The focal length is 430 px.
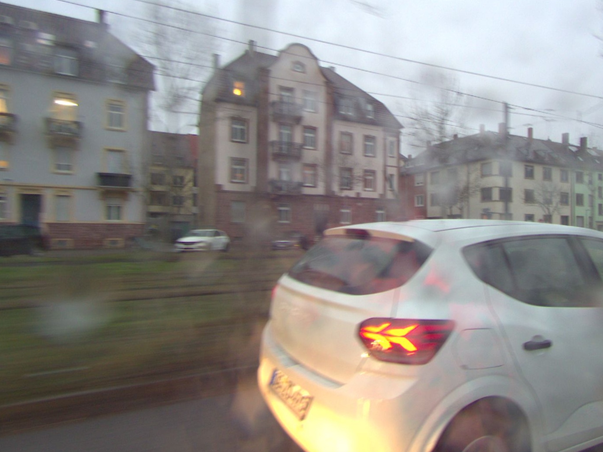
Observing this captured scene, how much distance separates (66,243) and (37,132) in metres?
7.77

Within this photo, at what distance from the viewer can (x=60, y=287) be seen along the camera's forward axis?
9.59 meters

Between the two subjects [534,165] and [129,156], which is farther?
[534,165]

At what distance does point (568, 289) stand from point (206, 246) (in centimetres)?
2517

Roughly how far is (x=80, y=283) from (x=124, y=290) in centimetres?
167

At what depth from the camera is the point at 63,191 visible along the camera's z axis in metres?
33.1

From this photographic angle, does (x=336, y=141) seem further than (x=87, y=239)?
Yes

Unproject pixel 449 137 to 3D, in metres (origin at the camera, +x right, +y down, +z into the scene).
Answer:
(7.44, -4.29, 20.80)

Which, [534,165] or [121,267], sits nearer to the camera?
[121,267]

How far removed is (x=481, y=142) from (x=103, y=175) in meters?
26.5

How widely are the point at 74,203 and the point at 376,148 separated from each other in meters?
27.1

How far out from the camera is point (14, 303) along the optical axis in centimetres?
778

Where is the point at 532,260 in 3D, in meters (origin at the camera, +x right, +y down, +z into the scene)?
(1.33, 0.19, 2.34)

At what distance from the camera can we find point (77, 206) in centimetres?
3344

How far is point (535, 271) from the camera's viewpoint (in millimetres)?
2233

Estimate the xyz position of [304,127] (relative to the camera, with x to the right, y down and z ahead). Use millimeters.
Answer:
(343, -8705, 39750)

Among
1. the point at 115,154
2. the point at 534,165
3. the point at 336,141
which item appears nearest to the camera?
the point at 115,154

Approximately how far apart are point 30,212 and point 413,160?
50.8m

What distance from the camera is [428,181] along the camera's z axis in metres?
62.1

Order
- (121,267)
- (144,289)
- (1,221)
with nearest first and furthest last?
(144,289)
(121,267)
(1,221)

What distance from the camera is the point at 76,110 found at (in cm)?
3338

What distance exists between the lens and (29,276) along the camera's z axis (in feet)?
39.5

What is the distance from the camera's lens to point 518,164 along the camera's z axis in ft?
174
